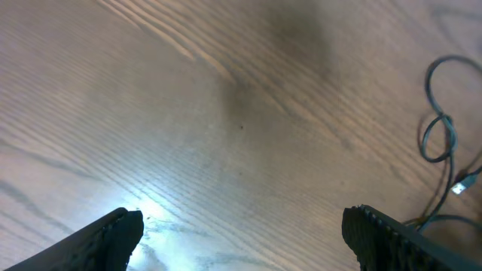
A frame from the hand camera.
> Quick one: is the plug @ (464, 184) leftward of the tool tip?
nope
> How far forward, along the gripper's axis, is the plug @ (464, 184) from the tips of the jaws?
21.3 centimetres
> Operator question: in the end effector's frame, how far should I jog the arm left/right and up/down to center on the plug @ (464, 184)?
right 32.0 centimetres, down 14.4 centimetres
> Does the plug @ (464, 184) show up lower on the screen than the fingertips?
nope
